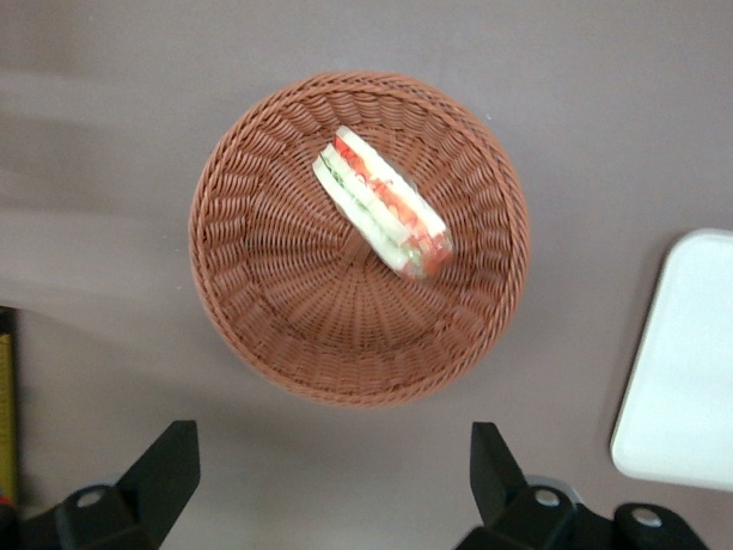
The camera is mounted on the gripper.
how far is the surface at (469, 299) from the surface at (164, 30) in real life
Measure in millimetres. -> 366 mm
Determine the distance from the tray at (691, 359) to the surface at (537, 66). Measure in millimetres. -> 327 mm
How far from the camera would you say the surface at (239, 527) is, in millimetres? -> 534 mm
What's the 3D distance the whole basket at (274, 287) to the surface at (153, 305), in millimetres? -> 131 mm
